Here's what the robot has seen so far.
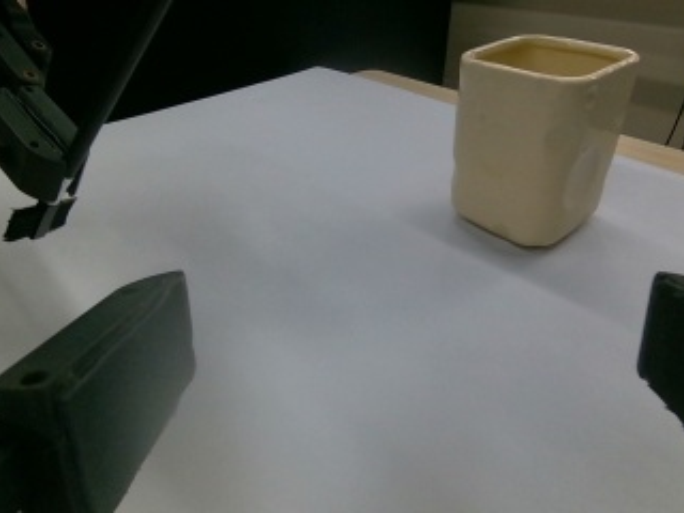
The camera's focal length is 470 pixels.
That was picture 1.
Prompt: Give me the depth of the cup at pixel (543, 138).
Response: 9.4 in

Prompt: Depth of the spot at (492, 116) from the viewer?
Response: 10.2 in

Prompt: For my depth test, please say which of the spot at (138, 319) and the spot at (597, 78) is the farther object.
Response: the spot at (597, 78)

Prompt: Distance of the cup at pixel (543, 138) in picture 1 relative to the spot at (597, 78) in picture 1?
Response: 1.5 in

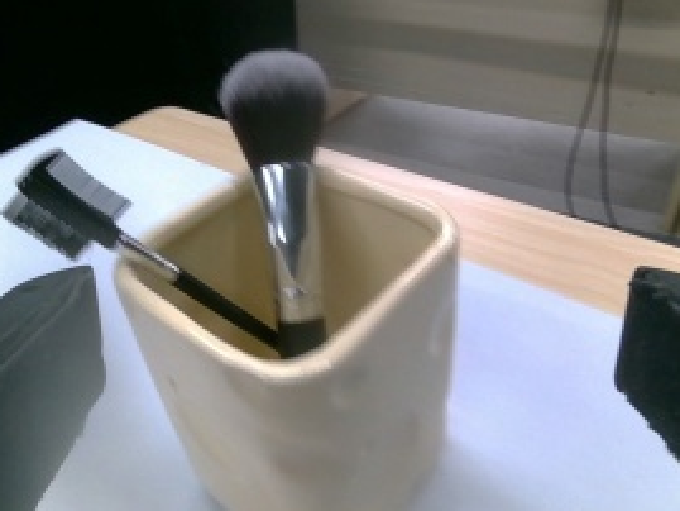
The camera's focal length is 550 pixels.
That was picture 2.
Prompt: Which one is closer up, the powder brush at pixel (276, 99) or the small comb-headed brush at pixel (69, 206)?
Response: the small comb-headed brush

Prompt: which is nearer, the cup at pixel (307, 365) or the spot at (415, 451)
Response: the cup at pixel (307, 365)

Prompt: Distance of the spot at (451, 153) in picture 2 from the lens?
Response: 62.8 in

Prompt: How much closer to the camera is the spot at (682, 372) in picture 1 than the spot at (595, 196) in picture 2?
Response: 53.4 in

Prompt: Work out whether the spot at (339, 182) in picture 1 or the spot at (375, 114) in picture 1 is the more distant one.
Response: the spot at (375, 114) in picture 1

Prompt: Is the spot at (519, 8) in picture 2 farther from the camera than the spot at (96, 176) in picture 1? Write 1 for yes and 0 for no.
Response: 1

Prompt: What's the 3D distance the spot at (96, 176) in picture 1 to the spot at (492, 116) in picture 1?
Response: 13.6 in

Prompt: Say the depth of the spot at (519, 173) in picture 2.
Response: 59.6 in

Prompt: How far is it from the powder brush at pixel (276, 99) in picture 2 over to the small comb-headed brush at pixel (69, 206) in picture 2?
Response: 2.7 in

